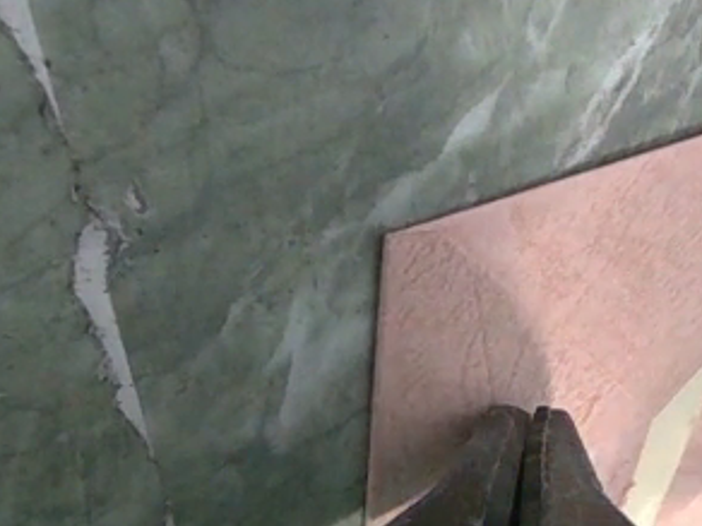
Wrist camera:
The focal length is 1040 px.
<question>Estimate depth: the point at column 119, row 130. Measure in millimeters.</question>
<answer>91mm.</answer>
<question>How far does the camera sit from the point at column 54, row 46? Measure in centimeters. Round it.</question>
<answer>It's roughly 8cm from the lens.</answer>
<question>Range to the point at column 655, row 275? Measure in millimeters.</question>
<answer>About 150mm from the camera.</answer>
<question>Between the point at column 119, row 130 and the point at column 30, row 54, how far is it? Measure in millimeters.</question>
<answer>Straight line: 10mm.</answer>
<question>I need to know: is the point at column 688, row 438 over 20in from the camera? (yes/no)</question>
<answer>No.</answer>
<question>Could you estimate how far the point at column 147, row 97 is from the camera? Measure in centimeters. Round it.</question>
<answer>The depth is 9cm.</answer>
